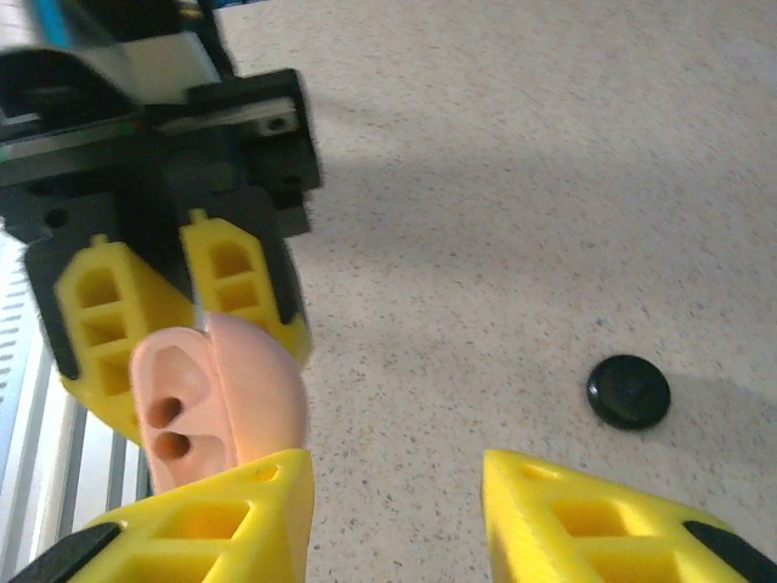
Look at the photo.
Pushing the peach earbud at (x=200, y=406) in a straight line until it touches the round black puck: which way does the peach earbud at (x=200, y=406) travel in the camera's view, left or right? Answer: right
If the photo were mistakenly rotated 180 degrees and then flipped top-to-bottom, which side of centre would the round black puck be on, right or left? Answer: left
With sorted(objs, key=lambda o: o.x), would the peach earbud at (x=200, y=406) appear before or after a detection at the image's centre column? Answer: before
